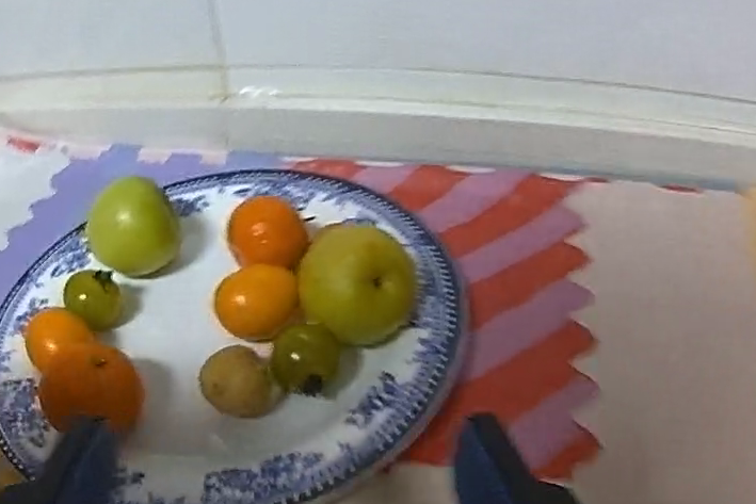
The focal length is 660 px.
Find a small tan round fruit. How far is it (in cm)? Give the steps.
Location: (235, 379)
Endpoints: (219, 351), (254, 417)
Span in the image = sqrt((254 - 219)**2 + (417 - 351)**2) = 75 px
Real span ~ 2.9 cm
Depth = focal length * real span / span in the image = 660 * 2.9 / 75 = 25.5 cm
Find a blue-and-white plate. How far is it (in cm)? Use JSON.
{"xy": [194, 467], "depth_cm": 23.0}
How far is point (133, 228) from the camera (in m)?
0.306
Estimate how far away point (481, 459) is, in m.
0.098
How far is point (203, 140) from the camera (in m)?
0.402
